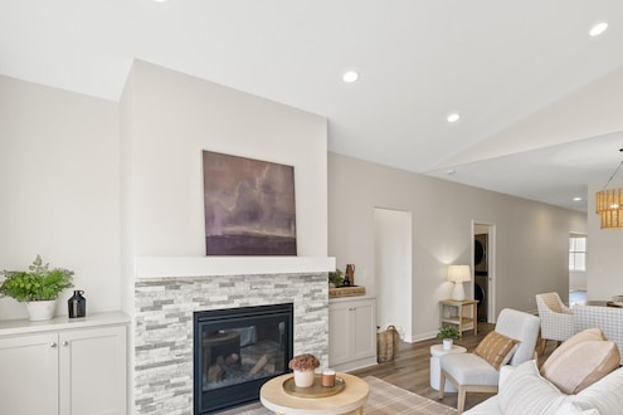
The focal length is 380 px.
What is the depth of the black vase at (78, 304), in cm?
305.9
